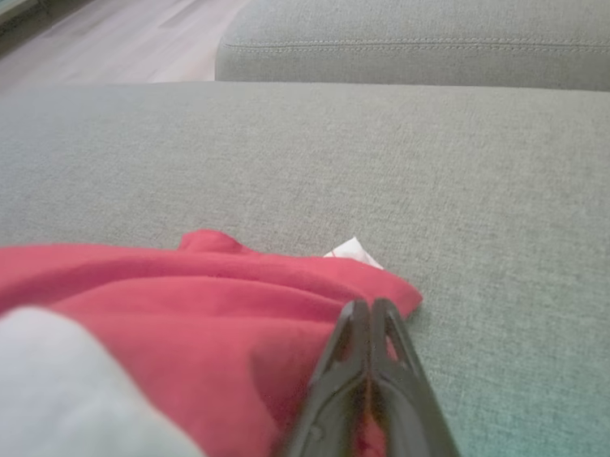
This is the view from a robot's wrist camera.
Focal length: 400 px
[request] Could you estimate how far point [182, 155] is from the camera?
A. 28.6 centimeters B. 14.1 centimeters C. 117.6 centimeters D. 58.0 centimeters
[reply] A
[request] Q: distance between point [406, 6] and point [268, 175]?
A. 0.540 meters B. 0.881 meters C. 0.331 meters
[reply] C
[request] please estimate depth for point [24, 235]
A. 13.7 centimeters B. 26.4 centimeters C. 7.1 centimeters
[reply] B
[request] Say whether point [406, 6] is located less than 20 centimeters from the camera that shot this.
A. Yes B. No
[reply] B
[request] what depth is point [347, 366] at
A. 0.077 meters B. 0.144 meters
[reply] A
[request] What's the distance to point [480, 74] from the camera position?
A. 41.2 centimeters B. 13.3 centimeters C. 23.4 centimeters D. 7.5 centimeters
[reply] A
